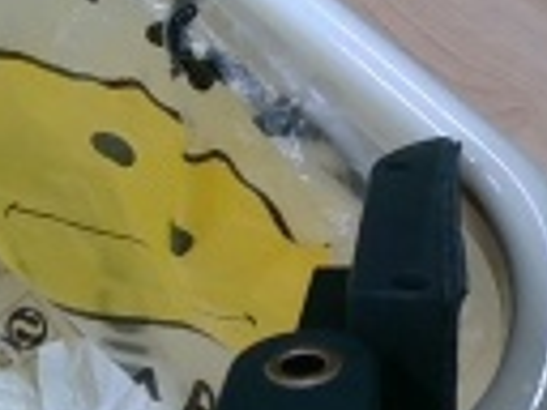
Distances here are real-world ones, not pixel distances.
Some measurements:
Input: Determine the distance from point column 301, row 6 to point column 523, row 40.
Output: 22.3cm
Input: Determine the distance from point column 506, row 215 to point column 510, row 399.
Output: 1.9cm
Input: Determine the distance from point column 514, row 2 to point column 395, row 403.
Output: 28.3cm
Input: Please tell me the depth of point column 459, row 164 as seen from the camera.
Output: 9.4cm
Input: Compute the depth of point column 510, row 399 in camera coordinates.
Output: 8.4cm
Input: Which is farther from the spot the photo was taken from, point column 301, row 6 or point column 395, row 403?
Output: point column 301, row 6
